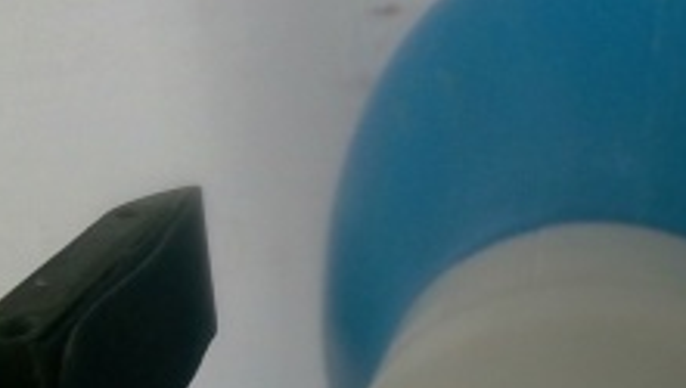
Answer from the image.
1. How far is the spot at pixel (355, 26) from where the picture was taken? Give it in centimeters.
Around 22.2 centimeters
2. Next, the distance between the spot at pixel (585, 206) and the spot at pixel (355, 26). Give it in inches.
Around 6.5 inches
